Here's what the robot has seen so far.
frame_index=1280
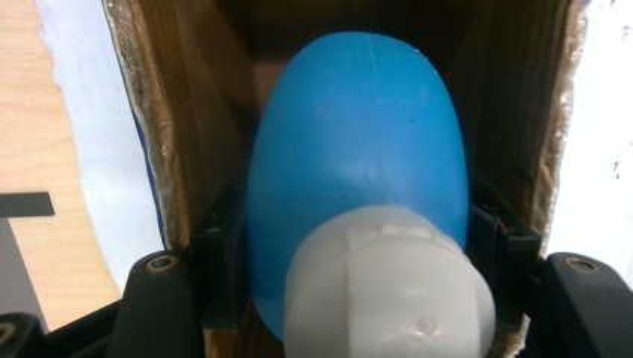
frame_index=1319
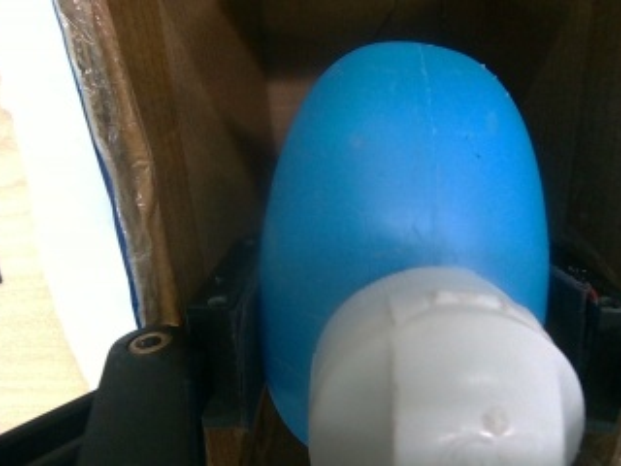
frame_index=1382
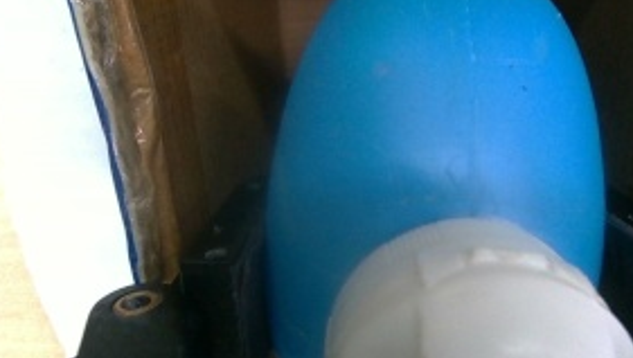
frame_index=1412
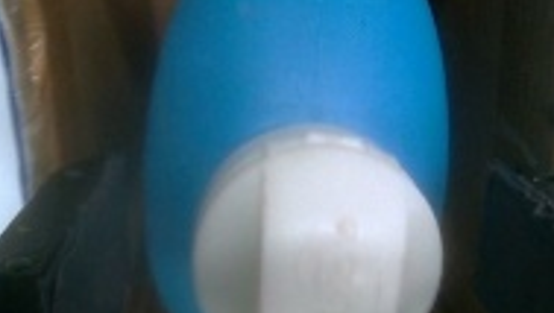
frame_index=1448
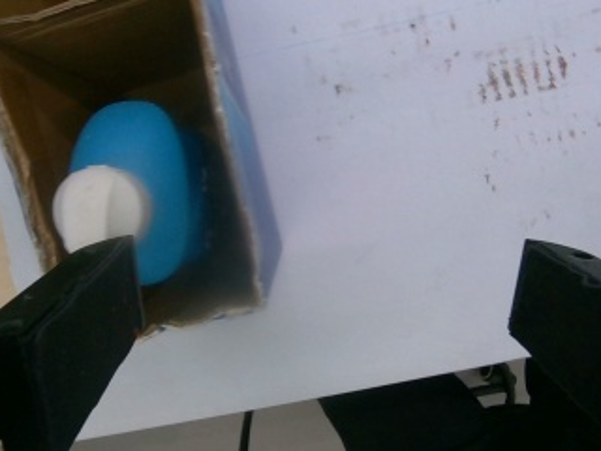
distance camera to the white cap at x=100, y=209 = 0.138 m
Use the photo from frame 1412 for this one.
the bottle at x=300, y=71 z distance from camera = 0.075 m
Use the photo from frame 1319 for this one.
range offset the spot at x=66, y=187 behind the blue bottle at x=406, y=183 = 0.180 m
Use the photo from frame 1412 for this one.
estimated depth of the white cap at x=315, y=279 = 0.060 m
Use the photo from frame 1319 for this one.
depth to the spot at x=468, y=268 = 0.068 m
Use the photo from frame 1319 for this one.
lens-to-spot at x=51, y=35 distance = 0.226 m
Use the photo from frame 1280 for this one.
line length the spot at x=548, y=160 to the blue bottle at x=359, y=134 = 0.042 m
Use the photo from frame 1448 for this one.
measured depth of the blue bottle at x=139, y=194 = 0.152 m
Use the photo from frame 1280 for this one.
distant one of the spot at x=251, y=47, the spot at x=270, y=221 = the spot at x=251, y=47
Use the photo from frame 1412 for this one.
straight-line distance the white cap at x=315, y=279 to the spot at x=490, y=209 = 0.046 m
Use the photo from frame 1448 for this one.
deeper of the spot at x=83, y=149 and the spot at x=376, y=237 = the spot at x=376, y=237
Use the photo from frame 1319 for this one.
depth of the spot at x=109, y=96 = 0.068 m
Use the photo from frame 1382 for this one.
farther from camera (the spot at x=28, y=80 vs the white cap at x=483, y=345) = the spot at x=28, y=80
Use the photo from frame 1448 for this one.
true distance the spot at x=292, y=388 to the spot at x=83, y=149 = 0.280 m
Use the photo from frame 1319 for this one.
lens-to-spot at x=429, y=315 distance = 0.058 m
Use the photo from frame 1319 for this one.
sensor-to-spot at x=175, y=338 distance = 0.069 m
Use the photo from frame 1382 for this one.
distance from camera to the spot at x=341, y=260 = 0.074 m
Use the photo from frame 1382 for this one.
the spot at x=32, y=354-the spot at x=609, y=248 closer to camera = the spot at x=609, y=248
